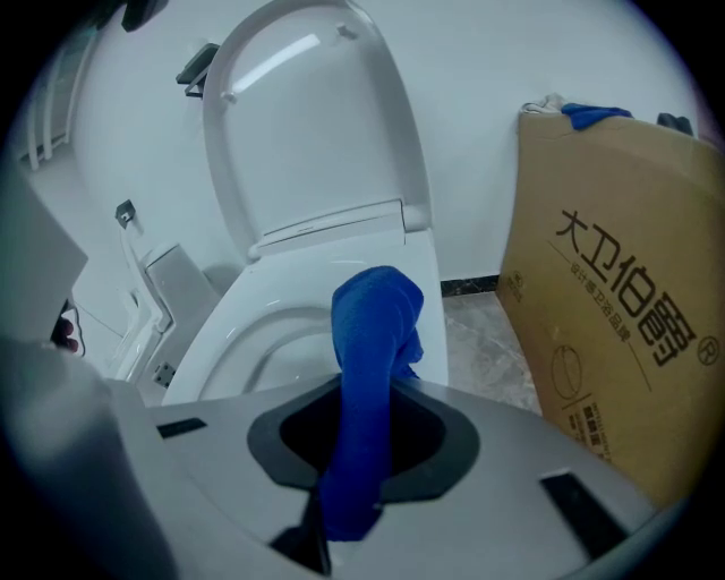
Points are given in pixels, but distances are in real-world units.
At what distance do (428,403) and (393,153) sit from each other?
30.1cm

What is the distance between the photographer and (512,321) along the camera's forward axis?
510mm

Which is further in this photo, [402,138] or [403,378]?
[402,138]

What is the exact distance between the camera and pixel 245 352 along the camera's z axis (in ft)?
0.83

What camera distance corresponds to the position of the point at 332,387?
0.08 metres

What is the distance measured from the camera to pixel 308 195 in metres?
0.28

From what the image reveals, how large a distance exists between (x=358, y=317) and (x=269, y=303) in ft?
0.66

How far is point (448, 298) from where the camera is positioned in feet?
2.28

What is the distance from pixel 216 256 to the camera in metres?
0.71

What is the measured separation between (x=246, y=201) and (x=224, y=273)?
0.71 m

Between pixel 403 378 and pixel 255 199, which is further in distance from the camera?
pixel 255 199

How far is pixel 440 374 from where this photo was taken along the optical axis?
104 mm

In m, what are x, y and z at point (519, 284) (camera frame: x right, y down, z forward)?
(0.510, -0.024, 0.453)

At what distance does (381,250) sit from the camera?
230 mm

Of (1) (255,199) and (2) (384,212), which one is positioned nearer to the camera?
(2) (384,212)

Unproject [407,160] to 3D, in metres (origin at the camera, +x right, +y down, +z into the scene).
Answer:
(0.061, -0.190, 0.207)

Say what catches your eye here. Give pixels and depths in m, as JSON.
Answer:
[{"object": "blue cloth", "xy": [368, 373], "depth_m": 0.087}]

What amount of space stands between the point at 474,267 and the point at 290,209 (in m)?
0.64
